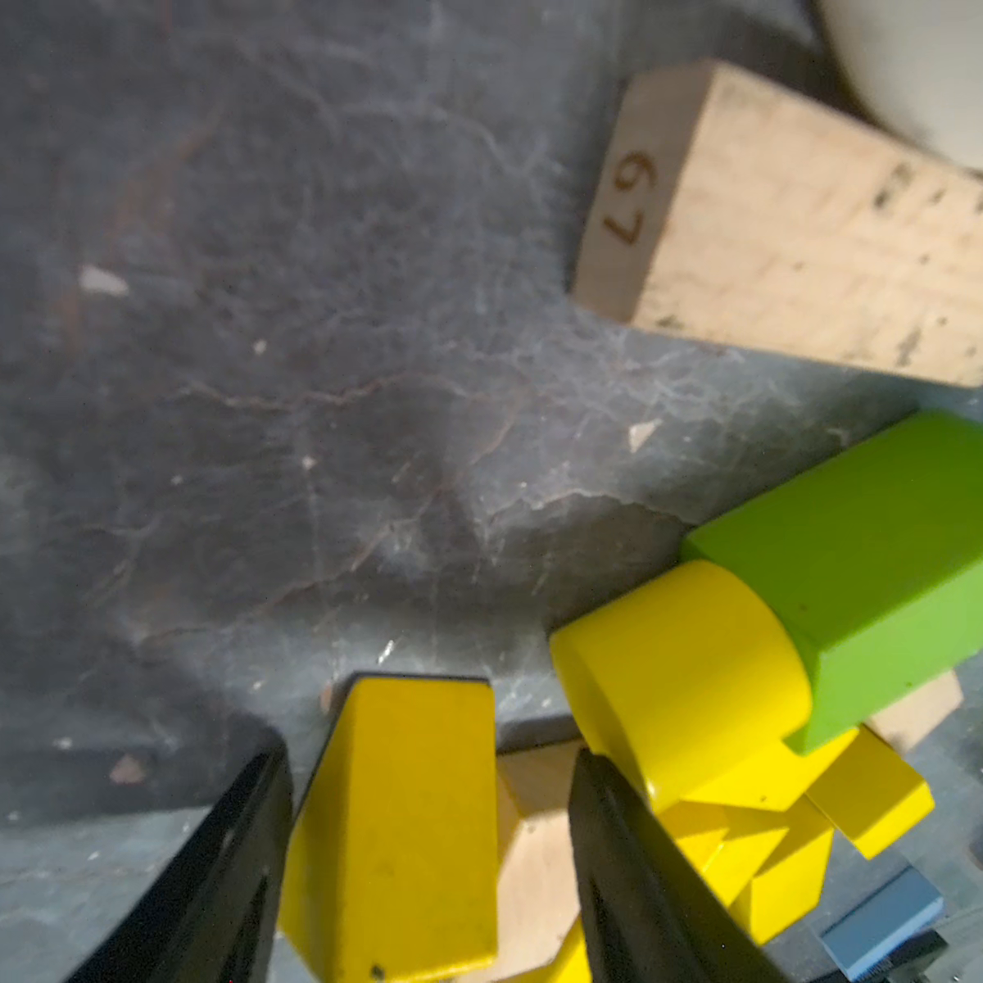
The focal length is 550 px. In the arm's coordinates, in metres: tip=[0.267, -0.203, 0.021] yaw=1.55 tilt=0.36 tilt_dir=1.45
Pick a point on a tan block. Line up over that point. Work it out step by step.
Tan block: pixel (804, 238)
Spot straight below the gripper: (423, 788)
Gap right in the picture ~ 0.045 m
Gap up in the picture ~ 0.082 m
Picture right, in the arm's axes = (cos(yaw), sin(yaw)) = (cos(1.55), sin(1.55)) = (0.021, 1.000)
Picture up, in the arm's axes = (-sin(yaw), cos(yaw)) = (-1.000, 0.021)
Move = gap right * picture right + gap up * picture up = 0.045 * (0.021, 1.000) + 0.082 * (-1.000, 0.021) = (-0.081, 0.047) m
Goal = tip + move = (0.267, -0.203) + (-0.081, 0.047) = (0.186, -0.156) m
Length of the move = sqrt((-0.081)**2 + 0.047**2) = 0.094 m
Lined up before moving (within 0.02 m)? 0.094 >= 0.02, so no
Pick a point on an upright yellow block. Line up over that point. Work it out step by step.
Upright yellow block: pixel (395, 809)
Spot straight below the gripper: (423, 788)
Gap right in the picture ~ -0.006 m
Gap up in the picture ~ 0.005 m (measured parallel to the ground, though from here the point appears below the landing spot)
Picture right, in the arm's axes = (cos(yaw), sin(yaw)) = (cos(1.55), sin(1.55)) = (0.021, 1.000)
Picture up, in the arm's axes = (-sin(yaw), cos(yaw)) = (-1.000, 0.021)
Move = gap right * picture right + gap up * picture up = -0.006 * (0.021, 1.000) + 0.005 * (-1.000, 0.021) = (-0.005, -0.006) m
Goal = tip + move = (0.267, -0.203) + (-0.005, -0.006) = (0.262, -0.209) m
Length of the move = sqrt((-0.005)**2 + (-0.006)**2) = 0.008 m
Lined up before moving (within 0.02 m)? 0.008 < 0.02, so yes
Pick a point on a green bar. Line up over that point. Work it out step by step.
Green bar: pixel (906, 553)
Spot straight below the gripper: (423, 788)
Gap right in the picture ~ 0.077 m
Gap up in the picture ~ 0.038 m
Picture right, in the arm's axes = (cos(yaw), sin(yaw)) = (cos(1.55), sin(1.55)) = (0.021, 1.000)
Picture up, in the arm's axes = (-sin(yaw), cos(yaw)) = (-1.000, 0.021)
Move = gap right * picture right + gap up * picture up = 0.077 * (0.021, 1.000) + 0.038 * (-1.000, 0.021) = (-0.036, 0.078) m
Goal = tip + move = (0.267, -0.203) + (-0.036, 0.078) = (0.231, -0.125) m
Length of the move = sqrt((-0.036)**2 + 0.078**2) = 0.086 m
Lined up before moving (within 0.02 m)? 0.086 >= 0.02, so no
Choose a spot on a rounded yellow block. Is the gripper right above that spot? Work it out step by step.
Rounded yellow block: pixel (676, 681)
Spot straight below the gripper: (423, 788)
Gap right in the picture ~ 0.039 m
Gap up in the picture ~ 0.022 m
Picture right, in the arm's axes = (cos(yaw), sin(yaw)) = (cos(1.55), sin(1.55)) = (0.021, 1.000)
Picture up, in the arm's axes = (-sin(yaw), cos(yaw)) = (-1.000, 0.021)
Move = gap right * picture right + gap up * picture up = 0.039 * (0.021, 1.000) + 0.022 * (-1.000, 0.021) = (-0.021, 0.039) m
Goal = tip + move = (0.267, -0.203) + (-0.021, 0.039) = (0.246, -0.164) m
Length of the move = sqrt((-0.021)**2 + 0.039**2) = 0.044 m
Lined up (within 0.02 m)? 0.044 >= 0.02, so no
